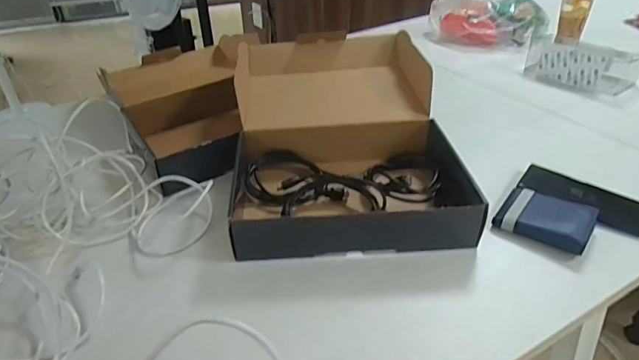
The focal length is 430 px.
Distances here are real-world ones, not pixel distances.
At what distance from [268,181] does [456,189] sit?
307mm

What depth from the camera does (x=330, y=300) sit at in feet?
1.767

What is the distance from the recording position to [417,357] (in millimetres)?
484

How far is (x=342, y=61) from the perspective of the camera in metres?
0.933

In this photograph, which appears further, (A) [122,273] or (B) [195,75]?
(B) [195,75]

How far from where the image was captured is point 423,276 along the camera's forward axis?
576 millimetres

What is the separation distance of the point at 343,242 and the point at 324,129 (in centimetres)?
21.4

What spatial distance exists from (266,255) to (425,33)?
991 mm

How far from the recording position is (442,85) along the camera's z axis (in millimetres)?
930

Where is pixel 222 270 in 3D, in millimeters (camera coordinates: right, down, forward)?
(-134, 124, 586)

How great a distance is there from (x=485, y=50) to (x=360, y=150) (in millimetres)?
689

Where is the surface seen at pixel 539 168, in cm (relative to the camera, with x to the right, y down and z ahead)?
(35.5, -2.1, 73.1)

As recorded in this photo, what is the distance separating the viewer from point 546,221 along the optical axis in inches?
24.72

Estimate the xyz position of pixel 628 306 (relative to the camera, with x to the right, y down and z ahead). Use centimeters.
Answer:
(87.5, 35.6, 133.4)

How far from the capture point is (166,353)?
459 millimetres

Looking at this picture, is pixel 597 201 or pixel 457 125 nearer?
pixel 597 201

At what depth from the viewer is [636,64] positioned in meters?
1.003

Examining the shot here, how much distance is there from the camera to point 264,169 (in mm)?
746

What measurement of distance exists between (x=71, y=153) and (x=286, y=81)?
439 millimetres

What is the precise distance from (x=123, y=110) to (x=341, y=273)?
534 mm

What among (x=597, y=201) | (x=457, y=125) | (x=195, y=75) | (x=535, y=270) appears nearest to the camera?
(x=535, y=270)

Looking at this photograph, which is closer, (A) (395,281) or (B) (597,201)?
(A) (395,281)

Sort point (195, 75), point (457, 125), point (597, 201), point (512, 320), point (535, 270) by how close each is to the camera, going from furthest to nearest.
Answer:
point (195, 75)
point (457, 125)
point (597, 201)
point (535, 270)
point (512, 320)
